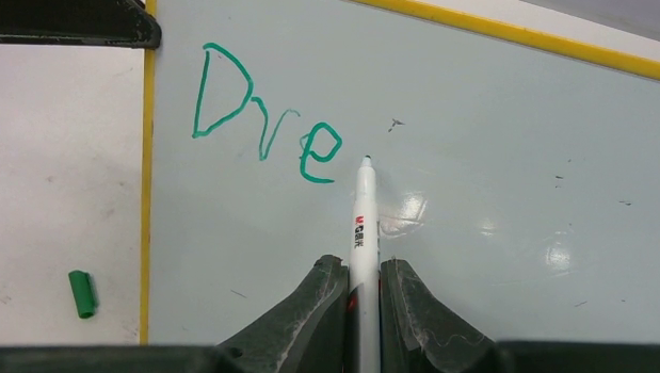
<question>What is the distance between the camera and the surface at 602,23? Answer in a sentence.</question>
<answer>I'd say 56.4 cm.</answer>
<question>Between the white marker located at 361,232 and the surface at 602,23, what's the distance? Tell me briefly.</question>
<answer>Roughly 57.1 cm in a straight line.</answer>
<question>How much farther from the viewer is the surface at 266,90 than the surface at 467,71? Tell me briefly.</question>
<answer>About 4.4 cm.</answer>
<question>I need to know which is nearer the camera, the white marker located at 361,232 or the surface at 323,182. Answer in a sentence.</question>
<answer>The closer one is the white marker located at 361,232.</answer>
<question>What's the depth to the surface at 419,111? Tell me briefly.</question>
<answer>Maybe 19.8 cm.</answer>
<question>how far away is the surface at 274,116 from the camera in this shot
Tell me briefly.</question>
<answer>Approximately 23.0 cm.</answer>
